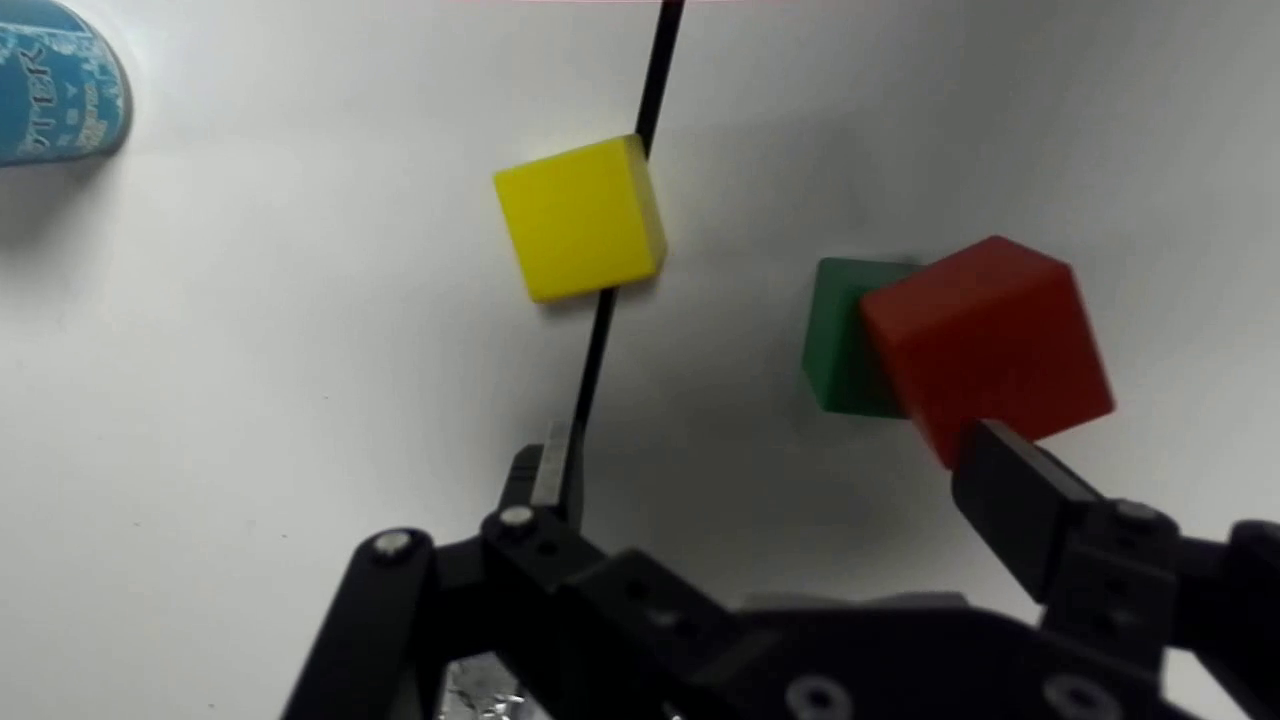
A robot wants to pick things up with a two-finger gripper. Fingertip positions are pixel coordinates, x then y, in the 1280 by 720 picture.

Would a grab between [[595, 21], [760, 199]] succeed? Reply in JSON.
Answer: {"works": false, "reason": "misses"}

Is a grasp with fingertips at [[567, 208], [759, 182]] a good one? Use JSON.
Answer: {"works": false, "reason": "finger_hits_object"}

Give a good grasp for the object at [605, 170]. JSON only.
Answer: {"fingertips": [[505, 234], [675, 189]]}

